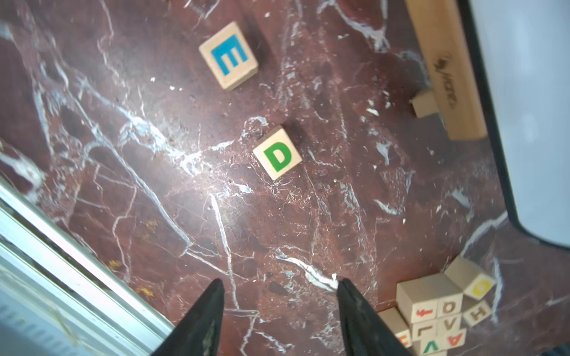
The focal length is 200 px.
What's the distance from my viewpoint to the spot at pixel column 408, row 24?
166 mm.
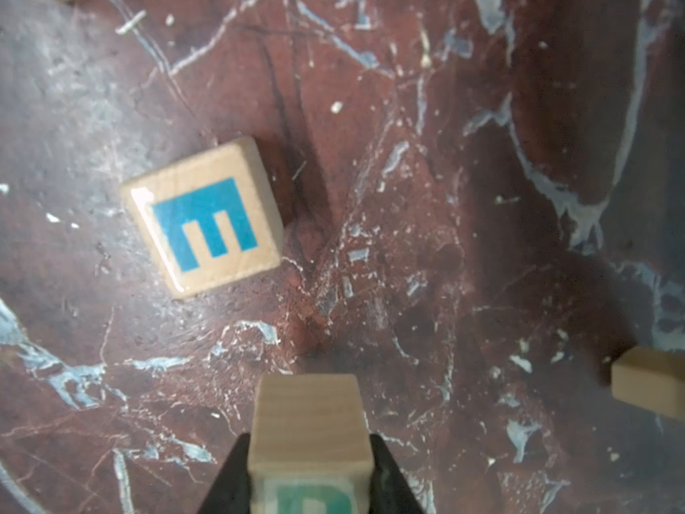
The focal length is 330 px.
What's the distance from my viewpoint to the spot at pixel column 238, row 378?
126 mm.
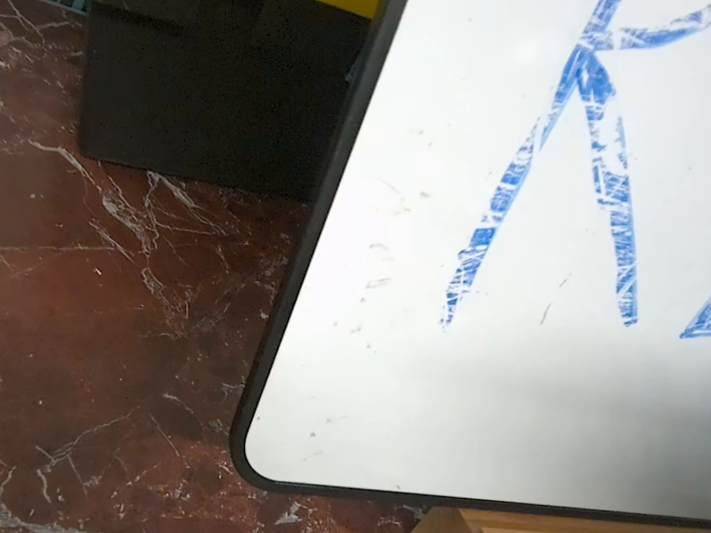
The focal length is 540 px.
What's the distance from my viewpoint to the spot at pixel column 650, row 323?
238 mm.
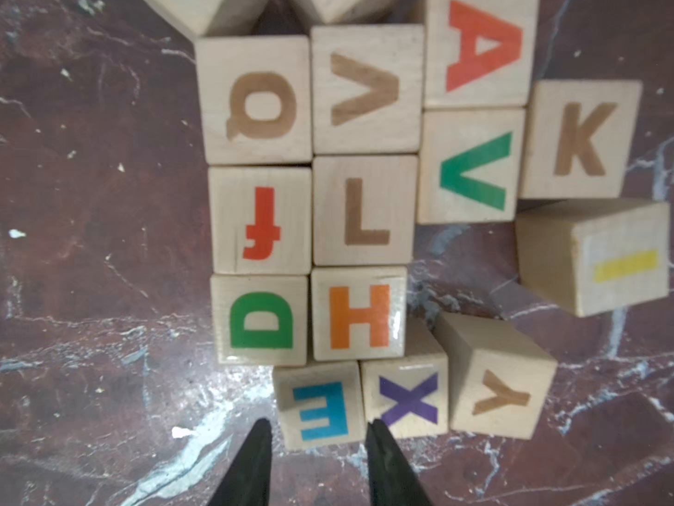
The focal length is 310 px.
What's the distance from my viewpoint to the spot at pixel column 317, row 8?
80 mm.
